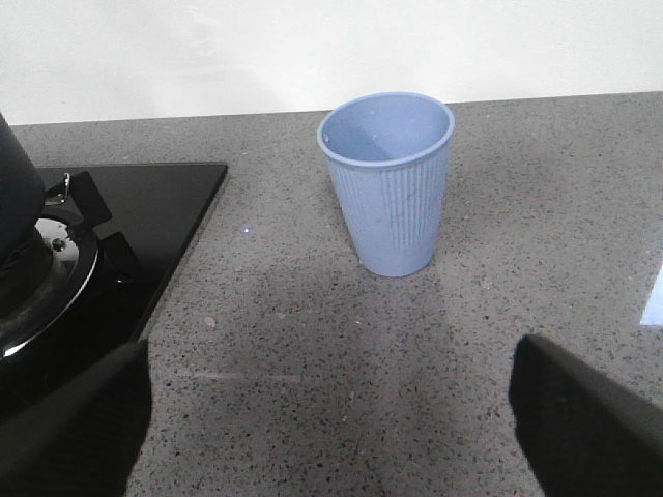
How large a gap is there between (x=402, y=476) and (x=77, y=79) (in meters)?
0.54

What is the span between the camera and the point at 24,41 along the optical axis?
1.807 ft

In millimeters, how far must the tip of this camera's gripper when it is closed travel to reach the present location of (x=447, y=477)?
171

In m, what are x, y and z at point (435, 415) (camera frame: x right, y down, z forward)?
(0.054, 0.097, 0.277)

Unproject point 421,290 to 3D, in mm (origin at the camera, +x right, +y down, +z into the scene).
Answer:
(58, 36, 344)

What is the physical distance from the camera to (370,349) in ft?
1.03

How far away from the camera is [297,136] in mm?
515

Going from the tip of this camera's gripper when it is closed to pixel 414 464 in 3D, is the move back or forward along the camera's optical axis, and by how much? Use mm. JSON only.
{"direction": "forward", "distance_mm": 143}

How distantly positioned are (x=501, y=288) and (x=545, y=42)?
0.903 feet

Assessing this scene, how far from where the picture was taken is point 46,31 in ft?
1.77

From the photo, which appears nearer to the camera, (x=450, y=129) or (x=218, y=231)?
(x=450, y=129)

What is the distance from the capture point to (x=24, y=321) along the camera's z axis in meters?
0.35

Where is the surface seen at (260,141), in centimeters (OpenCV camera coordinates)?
(-7.7, -9.9, 51.9)

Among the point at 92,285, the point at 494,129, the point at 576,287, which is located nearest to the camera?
the point at 576,287

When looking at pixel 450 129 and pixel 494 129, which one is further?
pixel 494 129

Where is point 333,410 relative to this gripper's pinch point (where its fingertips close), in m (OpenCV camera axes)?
(-0.002, 0.066, 0.171)

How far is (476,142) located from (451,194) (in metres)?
0.08

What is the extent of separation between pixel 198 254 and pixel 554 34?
37.7 centimetres

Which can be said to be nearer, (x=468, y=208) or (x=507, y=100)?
(x=468, y=208)

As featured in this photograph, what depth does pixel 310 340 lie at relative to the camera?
327 mm

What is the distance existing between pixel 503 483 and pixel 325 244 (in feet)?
0.67

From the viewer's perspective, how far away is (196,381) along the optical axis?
31.6 cm

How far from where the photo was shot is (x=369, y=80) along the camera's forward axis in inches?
20.96

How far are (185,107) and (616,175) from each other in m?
0.44

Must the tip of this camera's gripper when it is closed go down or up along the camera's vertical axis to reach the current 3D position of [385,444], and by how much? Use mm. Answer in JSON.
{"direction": "down", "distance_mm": 78}

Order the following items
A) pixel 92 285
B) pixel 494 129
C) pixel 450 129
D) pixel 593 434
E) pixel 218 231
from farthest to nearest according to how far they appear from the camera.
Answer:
1. pixel 494 129
2. pixel 218 231
3. pixel 92 285
4. pixel 450 129
5. pixel 593 434

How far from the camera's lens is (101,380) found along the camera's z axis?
92mm
